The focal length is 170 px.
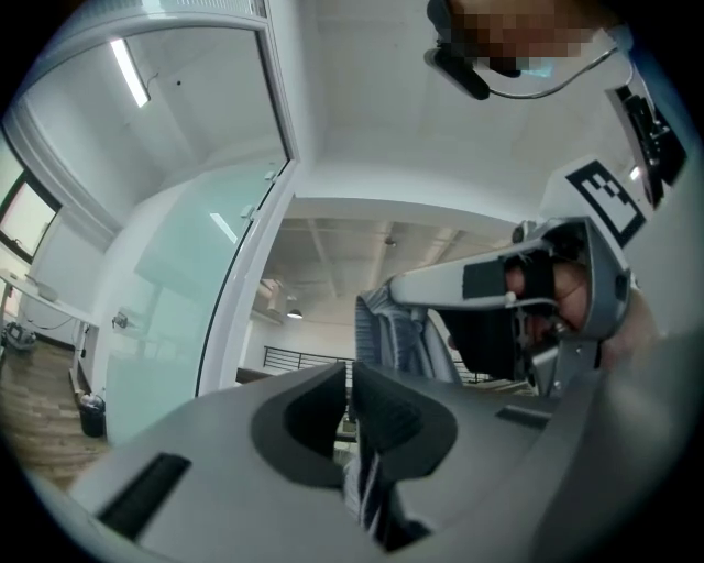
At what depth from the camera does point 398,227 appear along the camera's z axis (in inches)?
127.61

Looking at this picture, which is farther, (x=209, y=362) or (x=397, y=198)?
(x=397, y=198)

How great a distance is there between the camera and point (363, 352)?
0.378 feet

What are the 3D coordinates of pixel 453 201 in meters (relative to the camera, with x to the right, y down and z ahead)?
(0.797, -0.631, 1.097)

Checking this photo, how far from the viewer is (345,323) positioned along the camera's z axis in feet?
19.185

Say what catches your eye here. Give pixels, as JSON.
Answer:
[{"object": "striped shirt", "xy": [370, 484]}]

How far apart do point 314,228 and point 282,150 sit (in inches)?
88.06

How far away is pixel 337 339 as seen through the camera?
18.918 ft

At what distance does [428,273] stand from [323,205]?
1.218m

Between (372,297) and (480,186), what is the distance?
194.3 centimetres

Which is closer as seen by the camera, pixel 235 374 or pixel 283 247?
pixel 235 374

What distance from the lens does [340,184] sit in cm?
117.5

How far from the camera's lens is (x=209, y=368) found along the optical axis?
46.3 centimetres

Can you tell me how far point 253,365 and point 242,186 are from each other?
601.0cm

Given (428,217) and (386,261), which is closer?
(428,217)

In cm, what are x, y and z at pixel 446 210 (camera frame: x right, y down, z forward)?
(70.0, -53.4, 107.2)

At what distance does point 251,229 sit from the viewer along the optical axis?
2.362 ft

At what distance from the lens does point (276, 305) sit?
360.0cm
